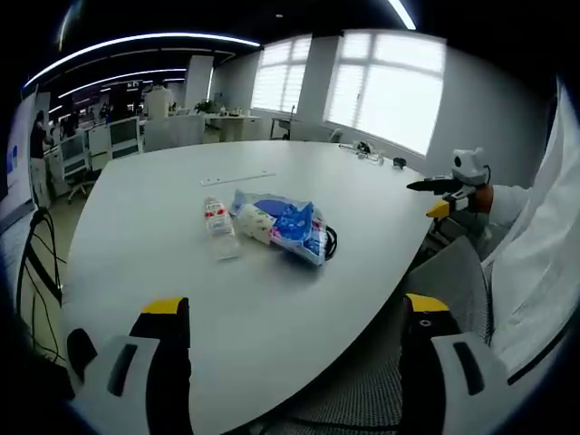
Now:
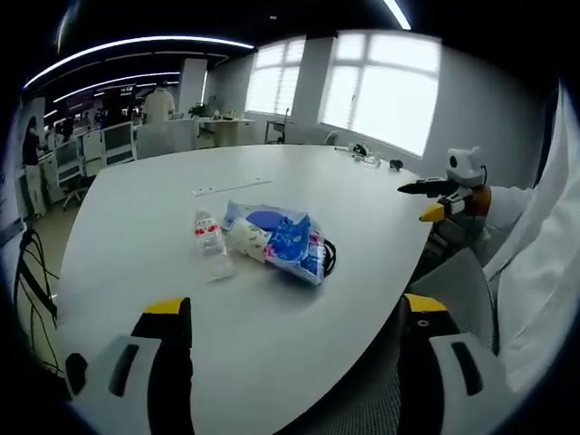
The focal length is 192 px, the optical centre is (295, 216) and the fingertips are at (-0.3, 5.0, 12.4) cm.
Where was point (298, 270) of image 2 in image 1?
[301, 250]
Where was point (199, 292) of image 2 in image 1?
[206, 272]
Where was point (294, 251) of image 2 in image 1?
[297, 233]
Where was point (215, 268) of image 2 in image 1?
[223, 249]
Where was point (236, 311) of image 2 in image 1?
[241, 288]
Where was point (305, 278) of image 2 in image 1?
[308, 258]
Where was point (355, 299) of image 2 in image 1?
[355, 282]
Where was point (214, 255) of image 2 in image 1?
[222, 235]
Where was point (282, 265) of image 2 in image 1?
[286, 245]
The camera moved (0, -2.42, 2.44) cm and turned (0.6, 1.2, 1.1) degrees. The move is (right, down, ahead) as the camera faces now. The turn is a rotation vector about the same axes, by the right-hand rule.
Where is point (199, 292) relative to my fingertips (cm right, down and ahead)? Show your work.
Match in image 1: (206, 272)
Lens distortion: too large to triangulate
Estimated depth ~ 26.8 cm
Right of the camera ~ -15.7 cm
Down from the camera ~ 12.5 cm
Offset = (right, down, depth) - fingertips = (-15.7, 12.5, 26.8) - (-0.3, 5.0, 12.4) = (-15.4, 7.5, 14.4) cm
Between the fingers? no
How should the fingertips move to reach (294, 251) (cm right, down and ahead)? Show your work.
Match in image 1: (297, 233)
Lens distortion: small
With the camera's turn undone = (297, 233) rotated by (-0.6, -1.2, -1.1) degrees = (293, 235)
Parallax in y = 235 - 251 = -16 px
Pixels from centre = 235 - 216 = 19 px
Depth = (focal length * move down - pixels from centre * move ahead) / parallax = (192 * (-2.42) - 19 * 2.44) / (-16) = (-464.64 - 46.36) / (-16) = -511 / (-16) = 31.9 cm
Right of the camera ~ -0.3 cm
Down from the camera ~ 6.0 cm
Offset = (right, down, depth) - fingertips = (-0.3, 6.0, 31.9) - (-0.3, 5.0, 12.4) = (0.0, 1.0, 19.5) cm
Between the fingers? no
